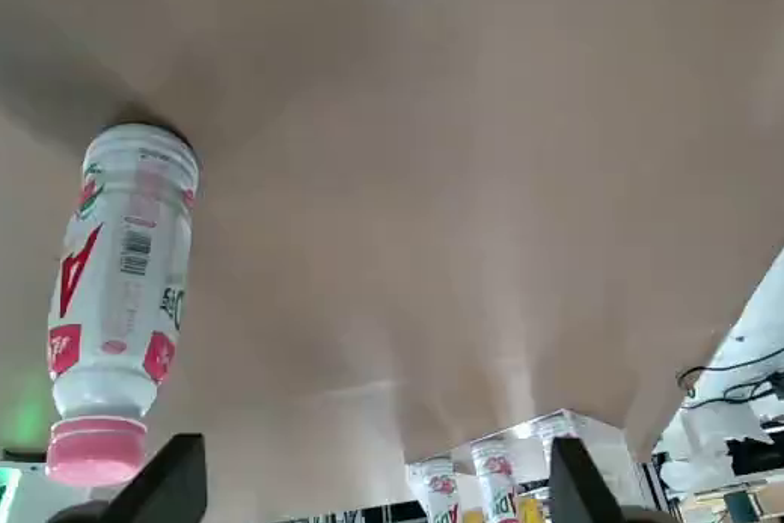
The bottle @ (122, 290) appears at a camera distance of 29.3 cm.
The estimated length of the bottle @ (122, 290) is 20.4 cm.
